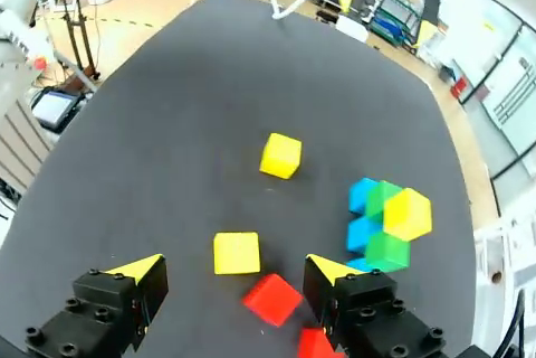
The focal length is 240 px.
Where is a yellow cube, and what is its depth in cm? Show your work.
Location: (283, 151)
Endpoints: (275, 175), (288, 138)
Apparent size = √((288 - 275)² + (175 - 138)²) = 39 px
Physical size ≈ 3.9 cm
Distance from the camera = focal length × physical size / apparent size = 240 × 3.9 / 39 = 24.0 cm
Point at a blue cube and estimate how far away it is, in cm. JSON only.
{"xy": [360, 190], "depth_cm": 23.4}
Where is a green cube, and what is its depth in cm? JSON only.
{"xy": [386, 252], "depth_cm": 15.9}
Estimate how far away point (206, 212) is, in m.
0.205
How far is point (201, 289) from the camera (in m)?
0.171
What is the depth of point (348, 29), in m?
1.916
